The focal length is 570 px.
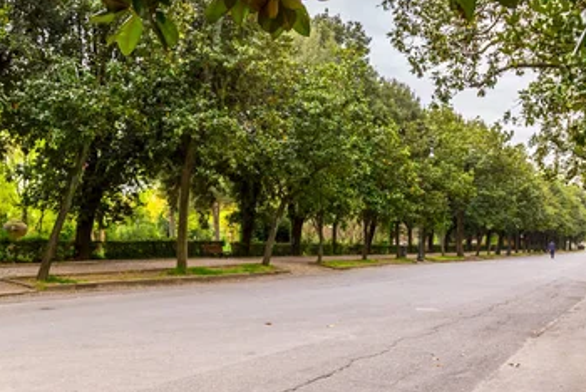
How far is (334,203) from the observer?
32.0 meters

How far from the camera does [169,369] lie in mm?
6844

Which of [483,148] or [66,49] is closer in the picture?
[66,49]

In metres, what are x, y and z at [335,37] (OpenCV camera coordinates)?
(3.59, -13.33, 48.02)

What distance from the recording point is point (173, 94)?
20.3m

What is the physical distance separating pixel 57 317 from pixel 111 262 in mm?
18120

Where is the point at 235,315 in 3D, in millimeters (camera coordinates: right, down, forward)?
(-1153, 2385, 11551)

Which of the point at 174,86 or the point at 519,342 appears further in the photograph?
the point at 174,86

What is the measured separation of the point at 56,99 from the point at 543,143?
16.6 m

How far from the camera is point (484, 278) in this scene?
24.2 metres

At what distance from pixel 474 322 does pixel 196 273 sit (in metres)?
12.8

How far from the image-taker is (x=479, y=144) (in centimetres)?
5716

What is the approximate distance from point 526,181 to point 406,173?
37434 mm

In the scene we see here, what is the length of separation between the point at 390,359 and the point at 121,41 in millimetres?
6913

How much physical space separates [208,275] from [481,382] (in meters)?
16.1

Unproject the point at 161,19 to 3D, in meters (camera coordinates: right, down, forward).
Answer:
(-0.45, -0.61, 1.97)

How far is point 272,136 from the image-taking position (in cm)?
2375

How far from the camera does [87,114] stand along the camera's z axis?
16.6 metres

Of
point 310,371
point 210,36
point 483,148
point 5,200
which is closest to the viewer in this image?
point 310,371

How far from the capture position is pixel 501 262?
45.9 m

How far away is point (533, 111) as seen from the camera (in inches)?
575

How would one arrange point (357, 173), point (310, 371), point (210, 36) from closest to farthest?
point (310, 371), point (210, 36), point (357, 173)

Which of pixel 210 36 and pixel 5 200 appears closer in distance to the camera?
pixel 210 36
